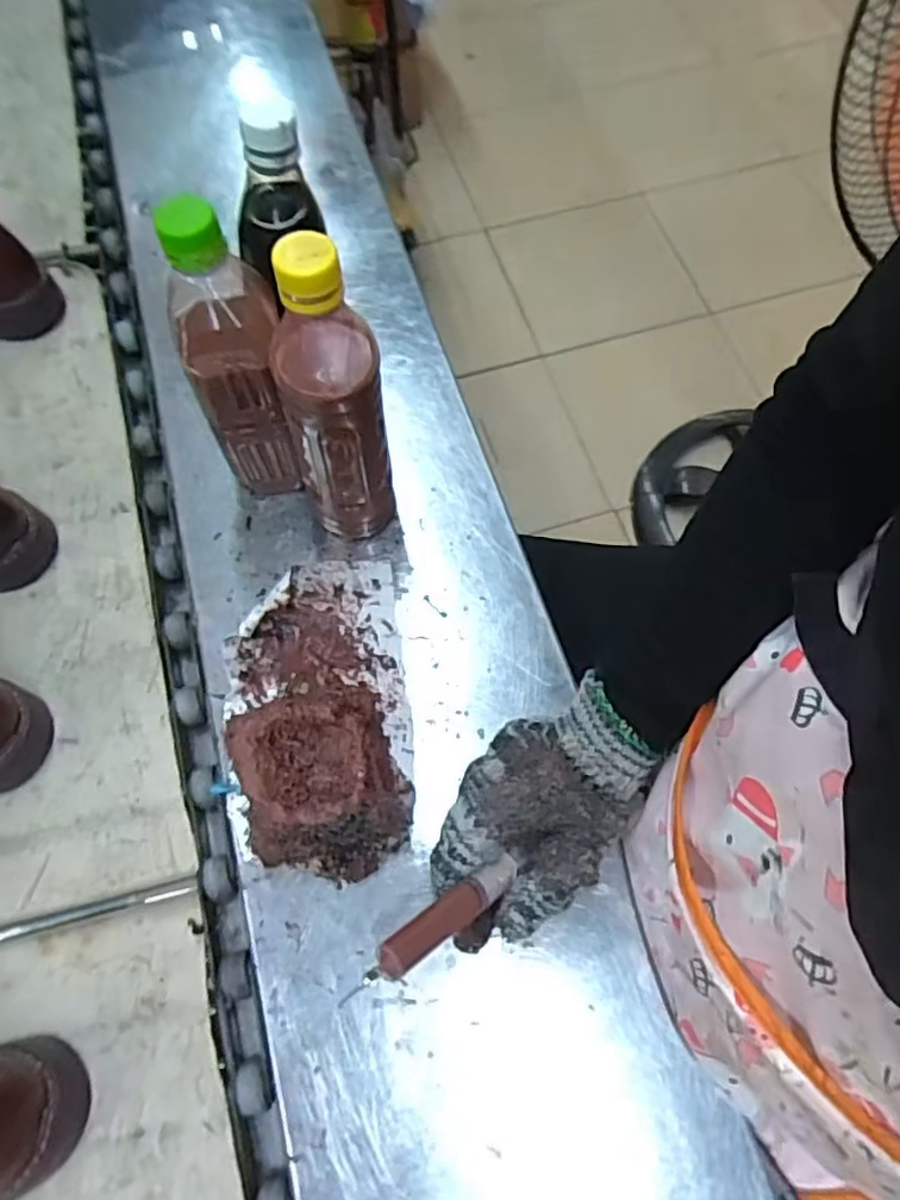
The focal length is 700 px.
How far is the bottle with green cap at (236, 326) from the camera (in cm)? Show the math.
Edges: (200, 196), (251, 493)
Physical size ≈ 18.5 cm
Size in the image = √((251 - 200)² + (493 - 196)²) = 301 px
Distance from the camera = focal length × physical size / size in the image = 700 × 18.5 / 301 = 43.0 cm
